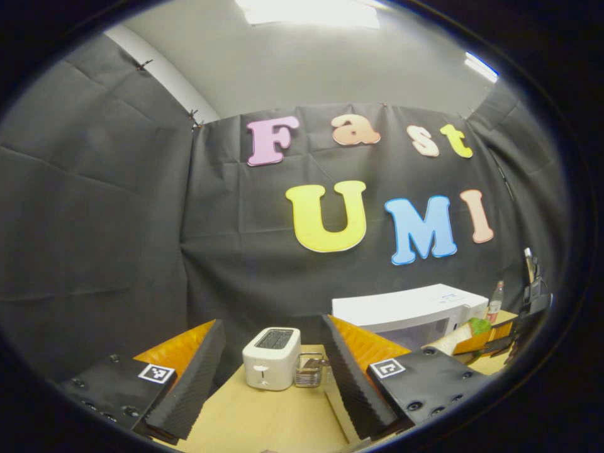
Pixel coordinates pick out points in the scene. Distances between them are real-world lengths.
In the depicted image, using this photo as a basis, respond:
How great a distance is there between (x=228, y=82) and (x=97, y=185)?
2418 millimetres

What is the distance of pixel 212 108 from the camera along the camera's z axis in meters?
2.253

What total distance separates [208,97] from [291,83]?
1.154 meters

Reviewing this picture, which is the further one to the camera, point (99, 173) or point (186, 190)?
point (186, 190)

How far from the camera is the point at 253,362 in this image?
0.401 metres

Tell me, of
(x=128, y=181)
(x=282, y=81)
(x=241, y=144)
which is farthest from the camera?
(x=282, y=81)

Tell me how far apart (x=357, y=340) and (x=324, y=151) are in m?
1.014

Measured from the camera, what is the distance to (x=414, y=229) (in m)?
0.827

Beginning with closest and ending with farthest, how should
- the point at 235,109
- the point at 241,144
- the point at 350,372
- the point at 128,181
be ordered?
the point at 350,372 < the point at 128,181 < the point at 241,144 < the point at 235,109

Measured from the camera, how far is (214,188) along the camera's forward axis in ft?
3.017

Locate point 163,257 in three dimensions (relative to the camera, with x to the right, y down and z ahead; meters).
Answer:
(-0.558, 0.143, 0.671)

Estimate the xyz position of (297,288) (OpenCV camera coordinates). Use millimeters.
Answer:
(-11, 287, 789)

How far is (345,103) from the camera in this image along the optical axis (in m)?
1.077

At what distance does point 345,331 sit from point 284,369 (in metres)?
0.446

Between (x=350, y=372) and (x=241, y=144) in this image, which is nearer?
(x=350, y=372)

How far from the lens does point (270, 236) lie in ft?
2.786

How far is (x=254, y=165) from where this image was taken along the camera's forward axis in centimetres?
98.0

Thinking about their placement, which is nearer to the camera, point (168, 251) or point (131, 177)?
point (131, 177)

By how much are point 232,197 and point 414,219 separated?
0.876m

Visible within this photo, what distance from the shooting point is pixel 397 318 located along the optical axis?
0.402 m

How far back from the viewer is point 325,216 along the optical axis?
872 mm

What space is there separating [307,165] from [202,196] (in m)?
0.552

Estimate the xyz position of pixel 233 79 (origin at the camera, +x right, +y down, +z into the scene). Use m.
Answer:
(-0.736, -2.123, 1.777)
